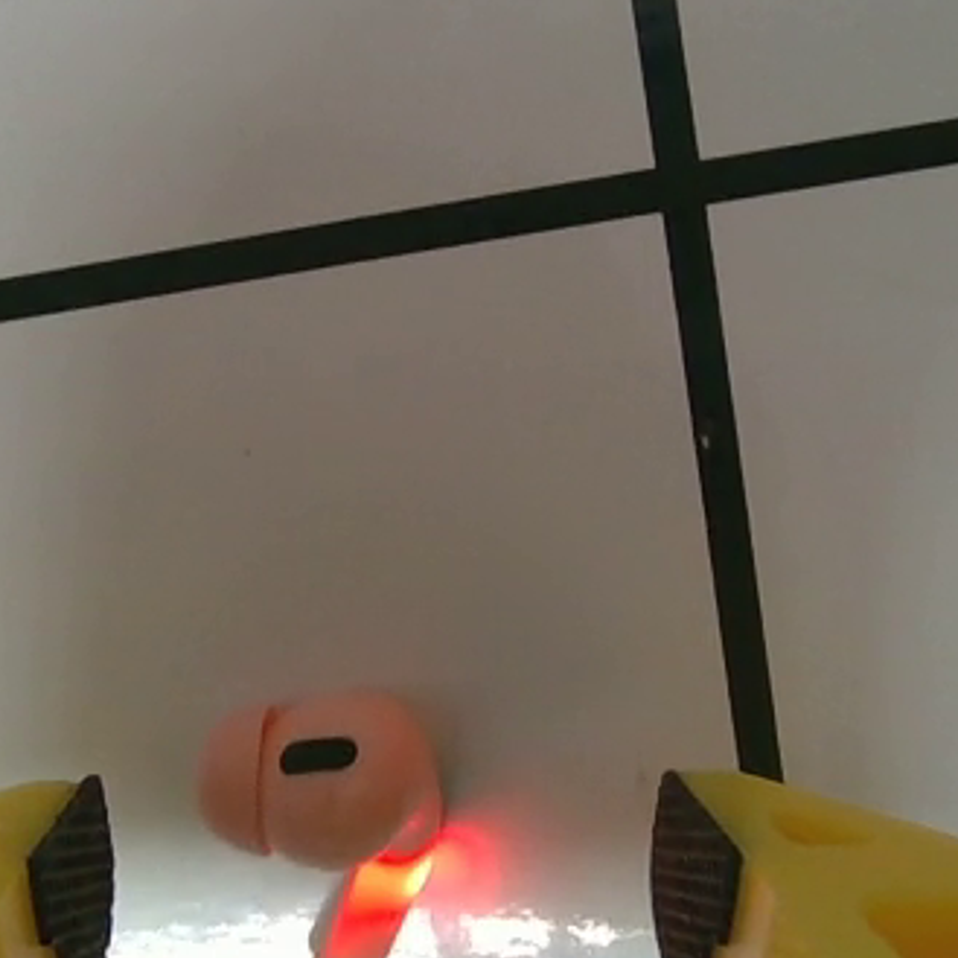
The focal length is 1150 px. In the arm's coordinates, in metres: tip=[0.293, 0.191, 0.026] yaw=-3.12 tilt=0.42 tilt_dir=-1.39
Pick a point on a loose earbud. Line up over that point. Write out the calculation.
Loose earbud: at (321, 790)
Going straight down, the gripper lands at: (382, 821)
Error right in the image ≈ -0.005 m
Error up in the image ≈ 0.003 m
Image right, in the arm's axes = (cos(yaw), sin(yaw)) = (cos(-3.12), sin(-3.12)) = (-1.000, -0.022)
Image up, in the arm's axes = (-sin(yaw), cos(yaw)) = (0.022, -1.000)
Move = error right × image right + error up × image up = -0.005 × (-1.000, -0.022) + 0.003 × (0.022, -1.000) = (0.005, -0.003) m
New position = tip + move = (0.293, 0.191) + (0.005, -0.003) = (0.298, 0.188) m
Length of the move = √(0.005² + (-0.003)²) = 0.006 m
Lined up before the move (within 0.02 m)? 0.006 < 0.02, so yes
